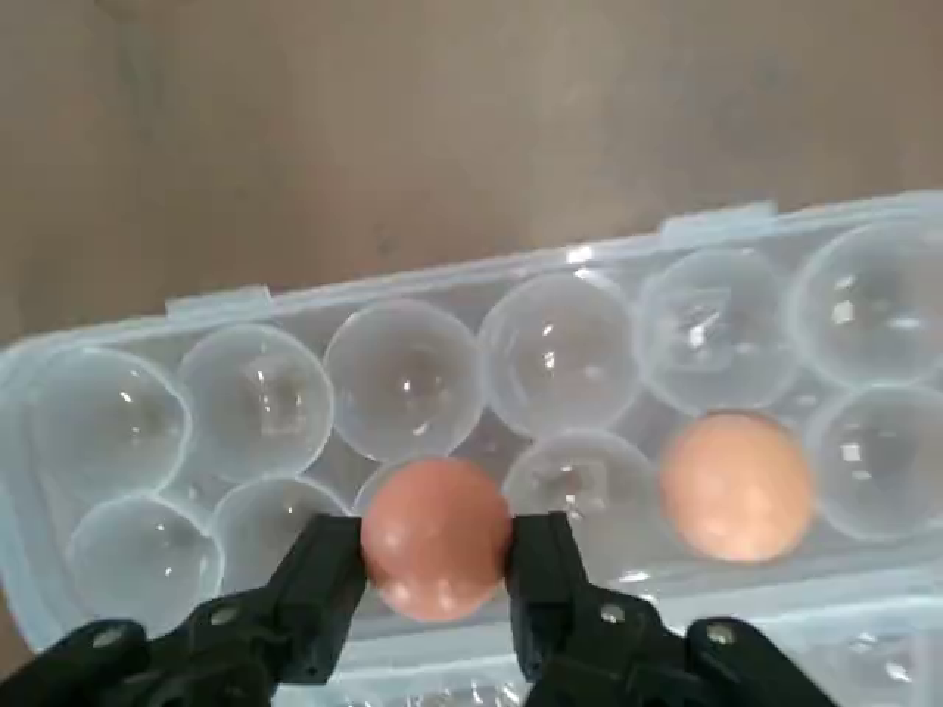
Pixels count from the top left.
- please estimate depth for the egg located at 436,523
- It's 12.2 cm away.
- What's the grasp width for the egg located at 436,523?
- Around 3.3 cm across.
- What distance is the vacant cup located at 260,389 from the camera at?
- 18.9 cm, roughly.
